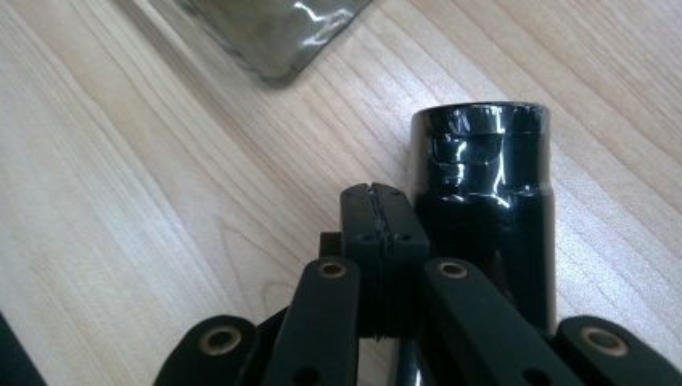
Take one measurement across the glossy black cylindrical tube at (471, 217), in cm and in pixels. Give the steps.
Physical span ≈ 3.1 cm
Edges: (419, 217), (552, 217)
Span in pixels = 552 - 419 = 133 px
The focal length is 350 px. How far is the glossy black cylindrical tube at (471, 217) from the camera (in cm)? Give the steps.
Depth = focal length × physical span / span in pixels = 350 × 3.1 / 133 = 8.2 cm
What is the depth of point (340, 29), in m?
0.134
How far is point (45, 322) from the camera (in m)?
0.145
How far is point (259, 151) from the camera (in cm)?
13.6
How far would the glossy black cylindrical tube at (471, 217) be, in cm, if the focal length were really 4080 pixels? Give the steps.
Depth = focal length × physical span / span in pixels = 4080 × 3.1 / 133 = 95.1 cm
